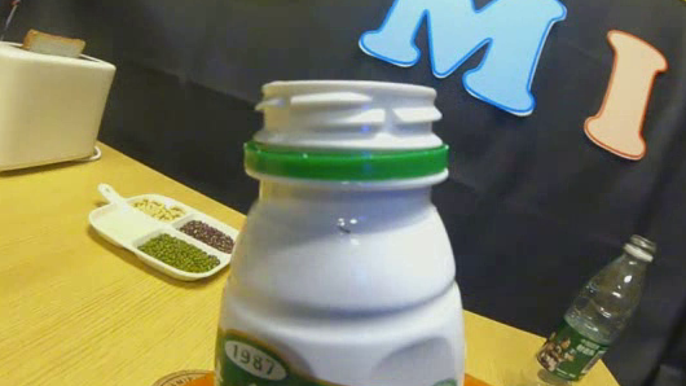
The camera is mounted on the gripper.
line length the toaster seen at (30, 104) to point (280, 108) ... 57 cm.
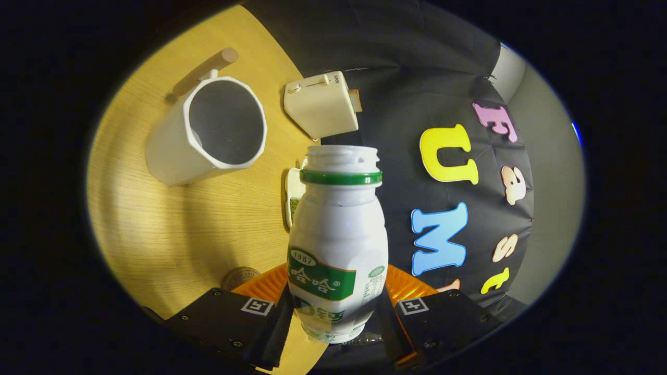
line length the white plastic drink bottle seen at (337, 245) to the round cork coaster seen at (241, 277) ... 25 cm.
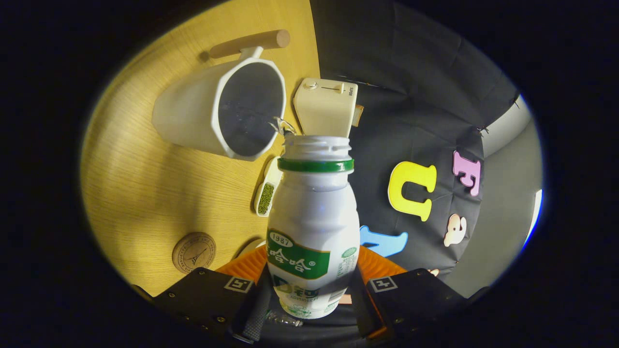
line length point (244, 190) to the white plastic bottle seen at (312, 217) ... 31 cm.
